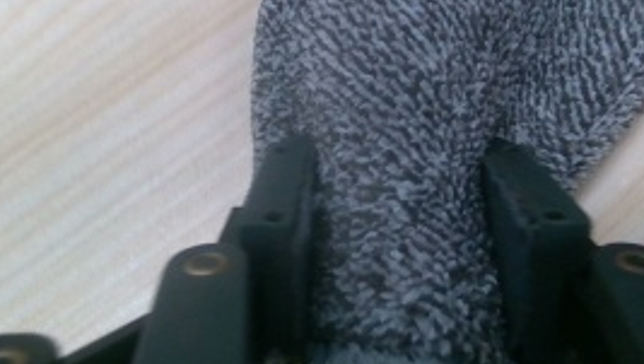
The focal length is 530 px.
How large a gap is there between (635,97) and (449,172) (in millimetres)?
44

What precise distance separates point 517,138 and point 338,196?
1.48 inches

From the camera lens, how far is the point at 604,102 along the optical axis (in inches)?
3.83

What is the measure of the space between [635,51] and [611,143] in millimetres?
18

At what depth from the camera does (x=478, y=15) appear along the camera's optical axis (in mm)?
95

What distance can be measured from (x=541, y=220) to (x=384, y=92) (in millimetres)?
35

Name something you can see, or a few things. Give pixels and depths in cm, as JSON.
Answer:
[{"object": "grey knit sock", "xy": [471, 37], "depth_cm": 9.4}]

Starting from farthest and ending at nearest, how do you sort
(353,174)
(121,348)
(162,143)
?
(162,143) → (353,174) → (121,348)

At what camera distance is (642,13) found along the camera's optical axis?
97 mm

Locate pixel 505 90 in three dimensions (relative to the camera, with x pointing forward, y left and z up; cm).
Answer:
(9.7, -3.5, 1.7)

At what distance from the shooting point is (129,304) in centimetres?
13.3

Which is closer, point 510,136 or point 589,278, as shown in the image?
point 589,278

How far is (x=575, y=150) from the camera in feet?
0.321

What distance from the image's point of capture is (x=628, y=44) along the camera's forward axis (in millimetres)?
98

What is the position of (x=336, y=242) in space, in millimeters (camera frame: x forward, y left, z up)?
(85, -2, -10)

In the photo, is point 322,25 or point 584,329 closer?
point 584,329

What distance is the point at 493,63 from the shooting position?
3.75 inches

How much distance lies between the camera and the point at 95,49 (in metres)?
0.150
